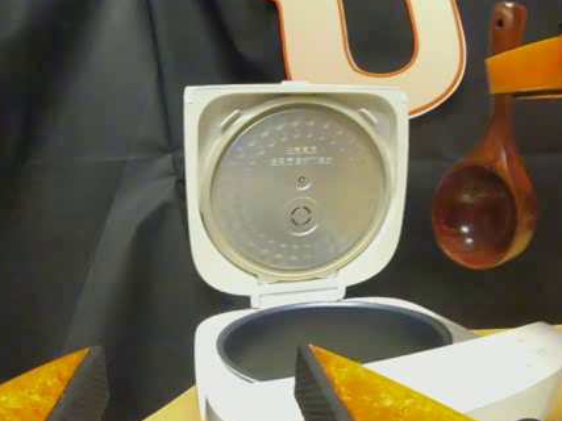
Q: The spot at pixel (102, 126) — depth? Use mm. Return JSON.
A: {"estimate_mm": 712}
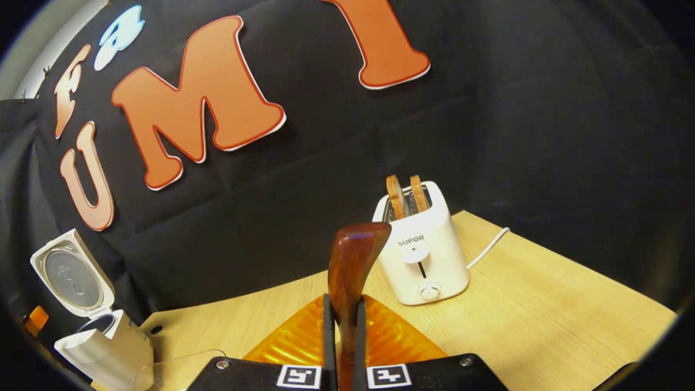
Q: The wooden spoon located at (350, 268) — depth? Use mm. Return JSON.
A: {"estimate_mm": 116}
